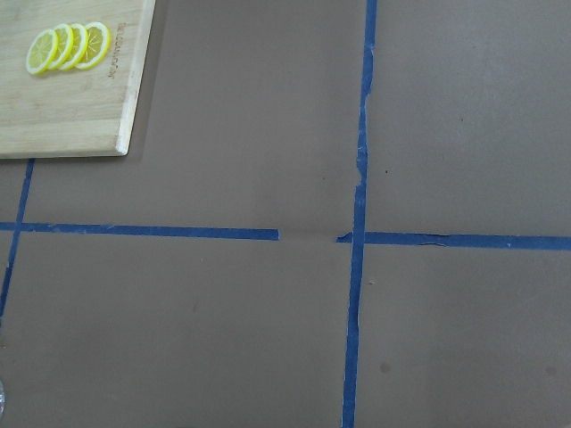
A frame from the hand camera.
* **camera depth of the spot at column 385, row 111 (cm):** 36.7
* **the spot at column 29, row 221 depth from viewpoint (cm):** 47.6
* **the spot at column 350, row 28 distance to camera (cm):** 39.6
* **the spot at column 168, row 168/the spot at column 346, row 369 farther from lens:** spot at column 168, row 168
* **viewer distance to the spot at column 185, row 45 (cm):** 45.9
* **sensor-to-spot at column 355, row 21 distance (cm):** 39.6
